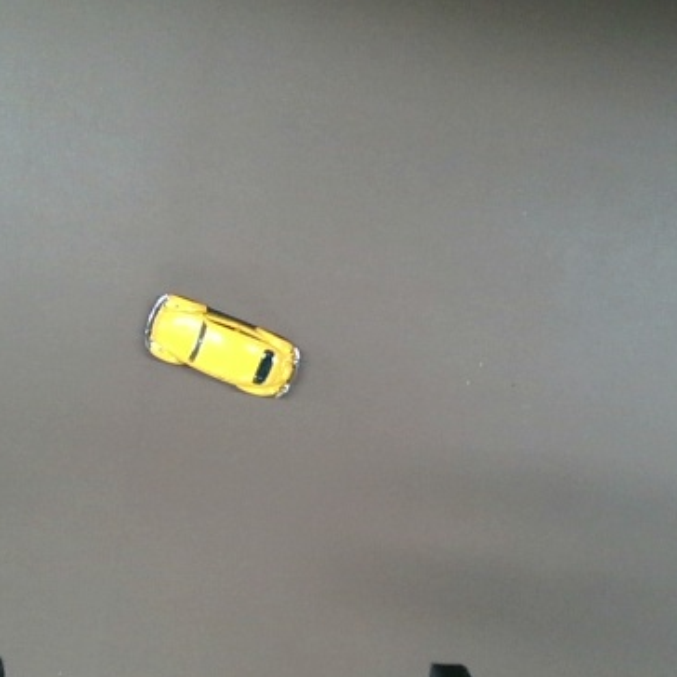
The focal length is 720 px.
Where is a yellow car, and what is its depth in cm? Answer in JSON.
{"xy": [238, 354], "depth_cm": 50.8}
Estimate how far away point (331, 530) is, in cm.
56.0
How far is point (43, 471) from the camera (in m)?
0.55
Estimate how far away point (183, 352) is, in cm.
51.3
